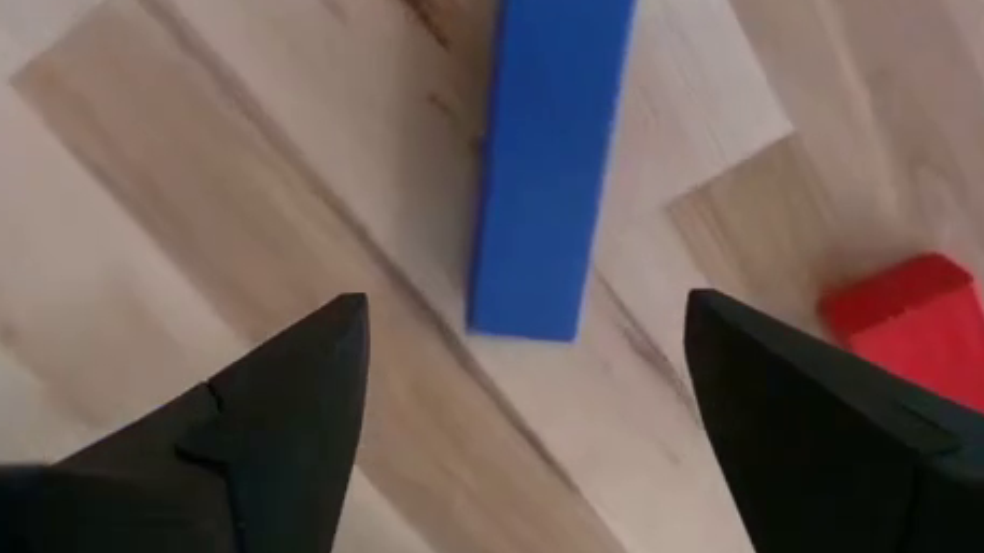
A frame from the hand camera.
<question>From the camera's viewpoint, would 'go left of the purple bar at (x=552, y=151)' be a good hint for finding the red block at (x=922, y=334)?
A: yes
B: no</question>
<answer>B</answer>
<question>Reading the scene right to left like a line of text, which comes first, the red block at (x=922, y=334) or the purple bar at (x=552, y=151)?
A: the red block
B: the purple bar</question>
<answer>A</answer>
